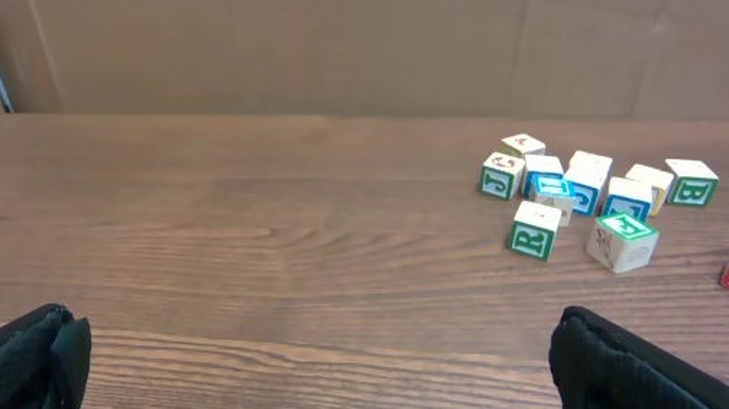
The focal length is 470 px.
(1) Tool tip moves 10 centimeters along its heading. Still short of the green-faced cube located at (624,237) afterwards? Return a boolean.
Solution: True
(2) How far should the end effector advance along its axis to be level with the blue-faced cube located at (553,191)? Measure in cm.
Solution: 26.4 centimeters.
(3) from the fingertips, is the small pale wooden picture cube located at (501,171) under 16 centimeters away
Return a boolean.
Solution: False
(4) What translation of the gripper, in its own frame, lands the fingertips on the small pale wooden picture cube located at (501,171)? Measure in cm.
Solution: Right 18.0 centimeters / down 11.9 centimeters / forward 30.8 centimeters.
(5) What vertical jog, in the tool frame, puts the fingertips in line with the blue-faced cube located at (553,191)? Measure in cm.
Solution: Down 11.5 centimeters.
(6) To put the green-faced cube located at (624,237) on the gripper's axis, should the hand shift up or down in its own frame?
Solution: Down.
